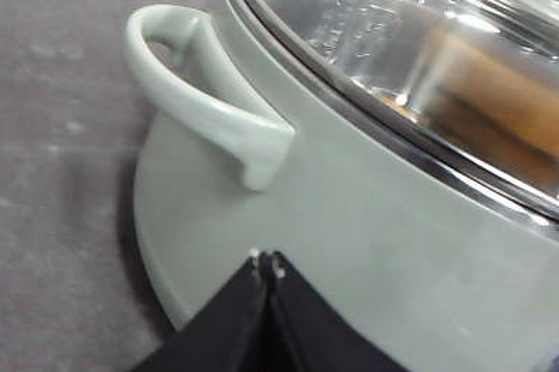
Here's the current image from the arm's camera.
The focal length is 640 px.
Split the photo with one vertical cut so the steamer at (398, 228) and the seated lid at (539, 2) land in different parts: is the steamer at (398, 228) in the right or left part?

left

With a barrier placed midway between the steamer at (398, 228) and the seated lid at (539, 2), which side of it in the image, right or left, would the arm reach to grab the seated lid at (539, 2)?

right

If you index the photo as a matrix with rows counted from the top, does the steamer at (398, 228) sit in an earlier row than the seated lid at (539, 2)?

no

